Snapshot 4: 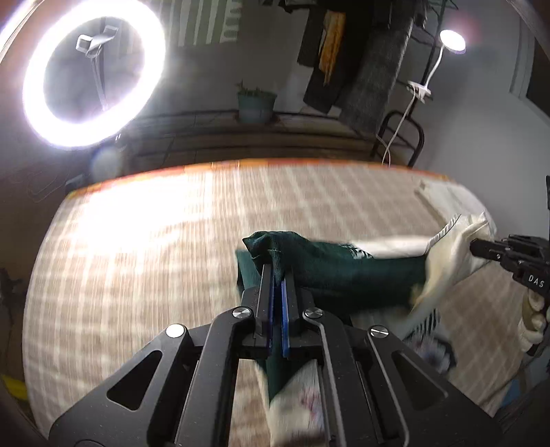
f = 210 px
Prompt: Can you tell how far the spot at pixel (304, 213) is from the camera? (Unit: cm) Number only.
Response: 32.6

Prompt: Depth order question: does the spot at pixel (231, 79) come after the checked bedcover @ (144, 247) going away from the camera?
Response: yes

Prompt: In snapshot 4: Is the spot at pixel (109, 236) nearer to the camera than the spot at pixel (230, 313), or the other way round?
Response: spot at pixel (230, 313)

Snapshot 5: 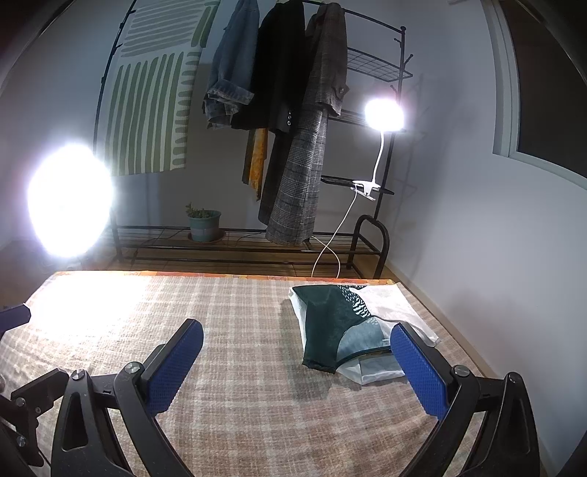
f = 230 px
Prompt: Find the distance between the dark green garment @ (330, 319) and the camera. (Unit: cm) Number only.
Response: 41.3

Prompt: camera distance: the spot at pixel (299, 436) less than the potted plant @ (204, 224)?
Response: yes

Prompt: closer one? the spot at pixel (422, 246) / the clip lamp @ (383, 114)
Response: clip lamp @ (383, 114)

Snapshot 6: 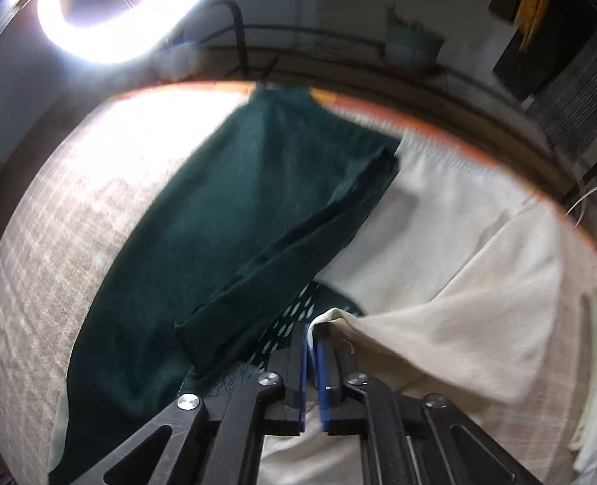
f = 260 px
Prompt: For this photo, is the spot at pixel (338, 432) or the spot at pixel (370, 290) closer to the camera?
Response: spot at pixel (338, 432)

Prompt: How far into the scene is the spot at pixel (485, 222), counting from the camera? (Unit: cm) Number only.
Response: 17.1

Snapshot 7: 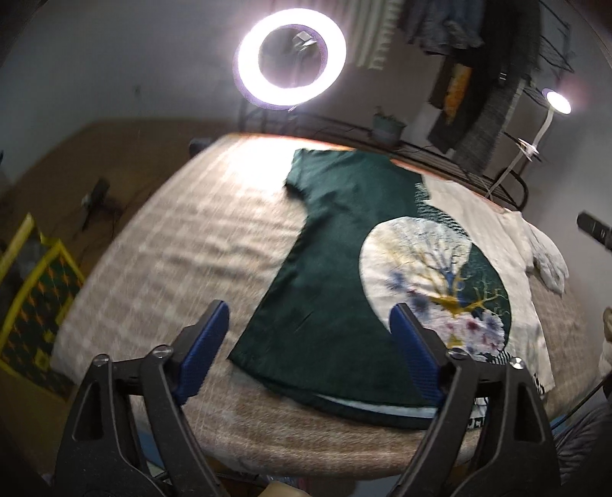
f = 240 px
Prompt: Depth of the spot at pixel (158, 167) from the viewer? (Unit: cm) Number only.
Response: 105.4

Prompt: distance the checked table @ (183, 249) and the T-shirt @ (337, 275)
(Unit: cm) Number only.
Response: 21.6

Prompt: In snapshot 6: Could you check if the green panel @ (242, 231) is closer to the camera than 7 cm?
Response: no

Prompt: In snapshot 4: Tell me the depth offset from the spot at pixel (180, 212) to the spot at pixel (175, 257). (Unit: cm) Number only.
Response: -5.1

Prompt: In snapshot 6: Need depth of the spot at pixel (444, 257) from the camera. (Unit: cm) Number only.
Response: 15.7

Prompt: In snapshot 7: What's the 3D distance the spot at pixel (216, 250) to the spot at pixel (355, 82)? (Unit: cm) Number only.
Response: 144.1

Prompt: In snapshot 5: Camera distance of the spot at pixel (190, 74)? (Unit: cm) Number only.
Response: 62.4

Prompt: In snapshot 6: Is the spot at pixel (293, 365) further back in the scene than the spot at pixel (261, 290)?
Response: no

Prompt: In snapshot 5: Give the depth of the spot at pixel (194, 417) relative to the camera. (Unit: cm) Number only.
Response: 24.0

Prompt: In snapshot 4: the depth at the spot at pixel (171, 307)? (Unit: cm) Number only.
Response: 20.0

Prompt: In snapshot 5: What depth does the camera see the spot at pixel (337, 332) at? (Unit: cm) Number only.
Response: 38.9

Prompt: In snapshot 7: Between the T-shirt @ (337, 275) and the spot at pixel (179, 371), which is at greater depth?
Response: T-shirt @ (337, 275)

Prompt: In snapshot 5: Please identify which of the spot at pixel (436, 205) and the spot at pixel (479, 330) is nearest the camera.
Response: spot at pixel (479, 330)

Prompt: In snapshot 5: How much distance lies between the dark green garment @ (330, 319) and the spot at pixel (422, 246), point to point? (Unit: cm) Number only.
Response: 109.4

